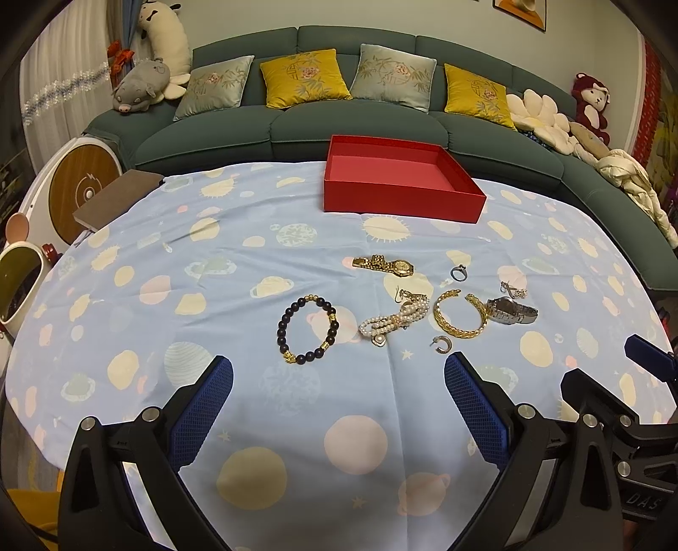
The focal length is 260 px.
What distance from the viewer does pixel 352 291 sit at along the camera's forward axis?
0.874ft

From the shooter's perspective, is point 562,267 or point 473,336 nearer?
point 473,336

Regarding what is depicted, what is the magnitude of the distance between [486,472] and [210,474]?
0.209 metres

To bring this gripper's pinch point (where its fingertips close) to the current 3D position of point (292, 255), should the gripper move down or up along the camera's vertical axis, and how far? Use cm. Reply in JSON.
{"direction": "up", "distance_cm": 6.9}

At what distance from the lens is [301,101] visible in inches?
40.24

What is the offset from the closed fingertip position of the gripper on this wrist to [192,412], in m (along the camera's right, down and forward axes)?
(-0.050, 0.009, -0.059)

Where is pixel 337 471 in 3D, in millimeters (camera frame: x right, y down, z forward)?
(-2, 131, 151)

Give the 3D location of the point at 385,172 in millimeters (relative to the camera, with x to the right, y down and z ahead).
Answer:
(86, -215, 467)

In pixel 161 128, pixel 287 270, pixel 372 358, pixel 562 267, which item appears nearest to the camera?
pixel 372 358

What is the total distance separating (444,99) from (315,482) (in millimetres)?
1606

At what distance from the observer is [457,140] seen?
0.868 m

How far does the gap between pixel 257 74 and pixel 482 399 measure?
5.310 feet

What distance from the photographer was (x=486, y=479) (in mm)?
138

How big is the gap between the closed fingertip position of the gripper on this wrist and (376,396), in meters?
0.087

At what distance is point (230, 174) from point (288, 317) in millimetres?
364

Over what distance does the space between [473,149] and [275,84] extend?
98.2 cm

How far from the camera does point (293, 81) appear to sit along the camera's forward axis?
0.986 metres

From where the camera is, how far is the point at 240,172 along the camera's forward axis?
456 mm

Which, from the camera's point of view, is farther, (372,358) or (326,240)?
(326,240)

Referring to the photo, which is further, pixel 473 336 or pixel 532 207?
pixel 532 207

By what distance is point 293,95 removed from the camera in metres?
1.003

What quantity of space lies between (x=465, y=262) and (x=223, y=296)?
283 millimetres

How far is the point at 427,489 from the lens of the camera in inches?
5.46

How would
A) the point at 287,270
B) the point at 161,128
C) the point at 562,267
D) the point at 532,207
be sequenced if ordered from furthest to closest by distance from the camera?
1. the point at 161,128
2. the point at 532,207
3. the point at 562,267
4. the point at 287,270

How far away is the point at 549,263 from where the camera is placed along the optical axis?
31.0 centimetres

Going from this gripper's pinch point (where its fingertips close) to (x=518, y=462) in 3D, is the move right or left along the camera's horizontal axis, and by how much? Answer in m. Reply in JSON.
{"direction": "right", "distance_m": 0.045}

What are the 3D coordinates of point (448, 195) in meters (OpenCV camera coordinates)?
(0.152, -0.125, 0.332)
